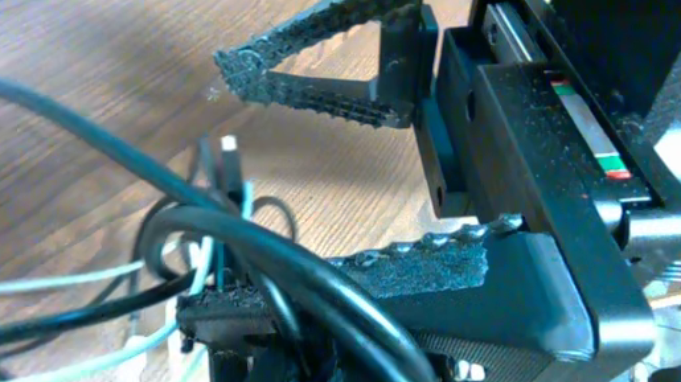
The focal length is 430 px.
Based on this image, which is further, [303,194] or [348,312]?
[303,194]

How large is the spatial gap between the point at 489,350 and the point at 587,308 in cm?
1.6

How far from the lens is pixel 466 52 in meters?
0.14

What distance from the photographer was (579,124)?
92mm

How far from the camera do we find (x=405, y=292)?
0.08 metres

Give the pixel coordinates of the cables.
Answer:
(275, 251)

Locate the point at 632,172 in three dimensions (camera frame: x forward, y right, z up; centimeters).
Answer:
(8.4, 5.5, 0.3)

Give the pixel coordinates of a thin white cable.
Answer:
(50,283)

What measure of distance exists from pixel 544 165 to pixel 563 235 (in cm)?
1.6

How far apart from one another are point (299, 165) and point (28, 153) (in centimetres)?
21.4

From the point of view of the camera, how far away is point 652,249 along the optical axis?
7.8 cm

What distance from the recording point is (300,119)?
1.392 feet

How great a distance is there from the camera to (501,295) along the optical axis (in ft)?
0.23

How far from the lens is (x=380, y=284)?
0.08 meters

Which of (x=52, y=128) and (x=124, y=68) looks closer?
(x=52, y=128)

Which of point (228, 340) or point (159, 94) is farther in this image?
point (159, 94)

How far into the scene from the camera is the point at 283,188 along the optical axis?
0.38 metres

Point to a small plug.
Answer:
[228, 160]

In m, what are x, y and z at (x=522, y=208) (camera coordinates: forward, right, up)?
(0.090, 0.037, -0.004)

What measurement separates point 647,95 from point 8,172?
0.35 metres
